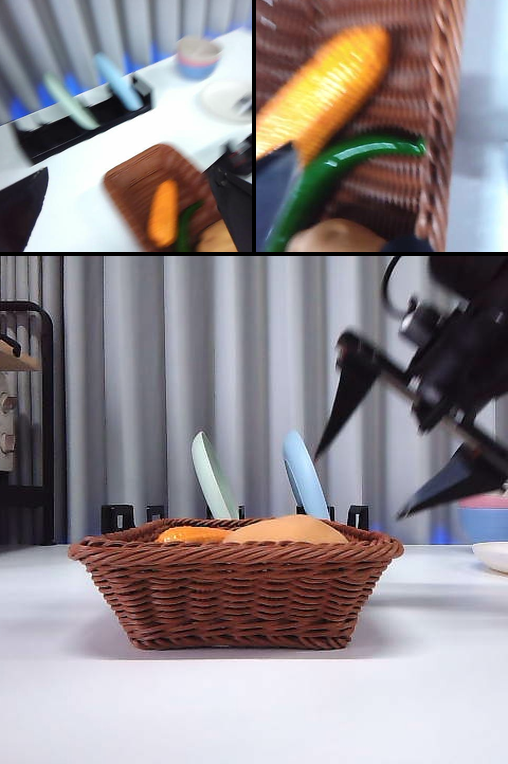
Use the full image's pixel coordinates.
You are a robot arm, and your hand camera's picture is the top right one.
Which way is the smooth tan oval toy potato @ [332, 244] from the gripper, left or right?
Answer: left
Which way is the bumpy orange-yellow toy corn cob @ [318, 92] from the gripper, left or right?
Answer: left
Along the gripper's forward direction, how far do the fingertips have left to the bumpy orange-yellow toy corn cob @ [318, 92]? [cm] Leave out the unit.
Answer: 9.5
